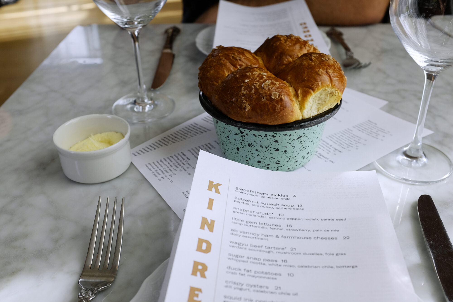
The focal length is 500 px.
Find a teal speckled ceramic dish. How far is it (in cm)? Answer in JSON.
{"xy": [268, 139], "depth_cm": 45.2}
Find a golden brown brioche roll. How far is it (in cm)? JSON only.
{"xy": [256, 98], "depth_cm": 43.2}
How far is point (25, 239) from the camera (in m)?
0.424
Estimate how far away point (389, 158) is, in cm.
50.9
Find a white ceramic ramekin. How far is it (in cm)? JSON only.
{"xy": [95, 158], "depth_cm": 46.0}
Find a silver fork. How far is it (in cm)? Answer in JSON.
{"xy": [95, 271], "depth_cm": 39.2}
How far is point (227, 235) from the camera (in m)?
0.384
